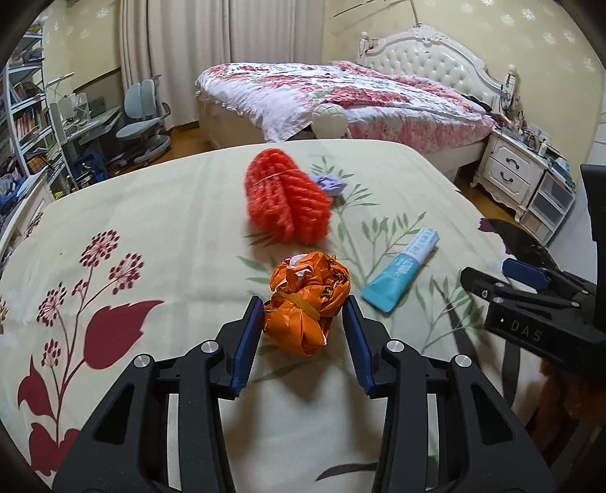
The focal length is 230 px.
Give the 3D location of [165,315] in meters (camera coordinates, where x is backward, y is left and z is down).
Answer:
(-0.136, 0.095, 0.049)

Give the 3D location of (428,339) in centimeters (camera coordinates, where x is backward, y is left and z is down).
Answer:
(-13.0, -8.3, 6.2)

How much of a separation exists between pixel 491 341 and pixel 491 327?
0.179 feet

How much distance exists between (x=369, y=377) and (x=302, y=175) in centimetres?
14.5

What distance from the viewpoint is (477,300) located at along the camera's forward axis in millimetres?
149

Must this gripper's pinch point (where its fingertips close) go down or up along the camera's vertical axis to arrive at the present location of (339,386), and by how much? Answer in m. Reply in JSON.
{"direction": "down", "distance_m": 0.044}

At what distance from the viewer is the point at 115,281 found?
15.1 cm

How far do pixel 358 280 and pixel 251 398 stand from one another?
0.106 meters

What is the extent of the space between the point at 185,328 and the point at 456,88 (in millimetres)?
2556

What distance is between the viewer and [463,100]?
3.815 feet

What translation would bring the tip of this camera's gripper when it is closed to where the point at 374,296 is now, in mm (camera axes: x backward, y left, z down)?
(-18, -47, -1)

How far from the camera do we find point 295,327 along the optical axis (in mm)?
97

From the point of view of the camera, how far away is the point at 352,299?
11.1 cm

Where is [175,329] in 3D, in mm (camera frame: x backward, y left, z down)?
(-130, 84, 55)

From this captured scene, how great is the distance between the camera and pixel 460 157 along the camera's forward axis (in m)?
1.169

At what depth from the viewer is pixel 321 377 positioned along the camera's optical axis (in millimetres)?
115

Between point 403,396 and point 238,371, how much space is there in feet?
0.176

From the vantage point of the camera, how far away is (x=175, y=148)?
1931 mm

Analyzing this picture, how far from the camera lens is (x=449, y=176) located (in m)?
1.305

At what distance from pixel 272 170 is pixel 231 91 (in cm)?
101.4

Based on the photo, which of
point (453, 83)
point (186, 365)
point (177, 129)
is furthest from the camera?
point (177, 129)

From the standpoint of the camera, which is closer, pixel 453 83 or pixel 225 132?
pixel 225 132

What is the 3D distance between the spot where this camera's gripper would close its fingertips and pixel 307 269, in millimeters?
29

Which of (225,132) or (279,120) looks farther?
(225,132)

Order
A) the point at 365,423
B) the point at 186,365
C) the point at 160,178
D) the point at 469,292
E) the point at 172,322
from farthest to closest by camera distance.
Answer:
1. the point at 160,178
2. the point at 469,292
3. the point at 172,322
4. the point at 365,423
5. the point at 186,365

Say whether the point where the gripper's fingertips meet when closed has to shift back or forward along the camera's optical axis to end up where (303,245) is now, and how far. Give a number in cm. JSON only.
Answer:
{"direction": "forward", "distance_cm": 5.4}

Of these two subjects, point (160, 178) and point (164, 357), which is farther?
point (160, 178)
